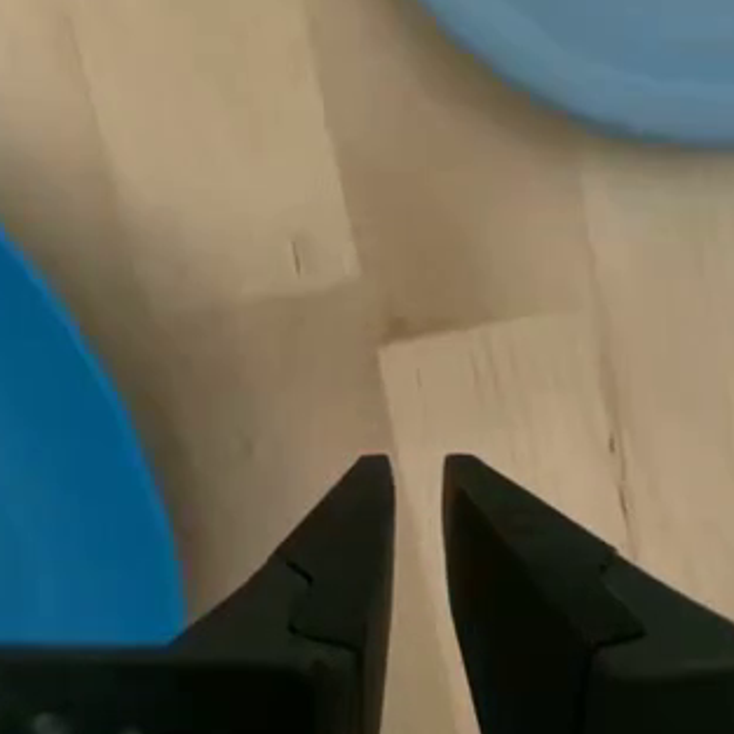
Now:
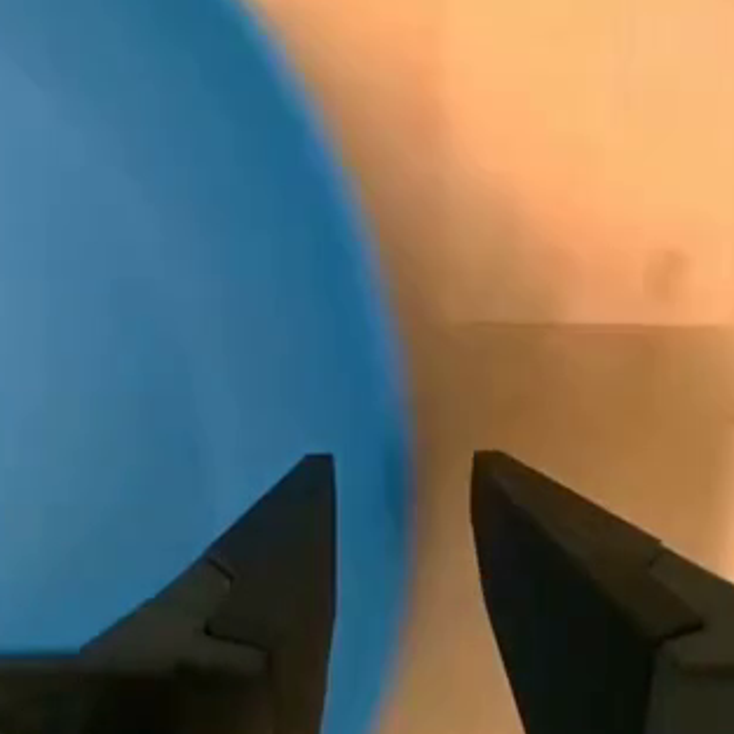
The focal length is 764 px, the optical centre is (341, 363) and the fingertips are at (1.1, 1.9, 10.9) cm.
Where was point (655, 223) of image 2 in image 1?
[280, 215]
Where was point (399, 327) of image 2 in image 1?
[101, 357]
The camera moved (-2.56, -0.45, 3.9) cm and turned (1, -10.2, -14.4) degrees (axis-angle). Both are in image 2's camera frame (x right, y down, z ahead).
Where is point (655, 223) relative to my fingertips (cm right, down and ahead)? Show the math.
In image 1: (280, 215)
Lens distortion: small
With the camera's turn undone = (280, 215) rotated by (-1, 10.2, 14.4) degrees = (452, 234)
Disparity in x = 452 - 655 = -203 px
Pixels from centre = 452 - 341 = 111 px
Depth = (focal length * move right - pixels from centre * move ahead) / disparity = (764 * (-2.56) - 111 * 3.9) / (-203) = (-1955.84 - 432.9) / (-203) = -2388.74 / (-203) = 11.8 cm
Right of the camera = (x - centre x) * depth / focal length = (655 - 341) * 11.8 / 764 = 4.8 cm
Down from the camera = (y - centre y) * depth / focal length = (223 - 363) * 11.8 / 764 = -2.2 cm
Offset = (right, down, depth) - fingertips = (4.8, -2.2, 11.8) - (1.1, 1.9, 10.9) = (3.7, -4.1, 0.9) cm
Between the fingers? no
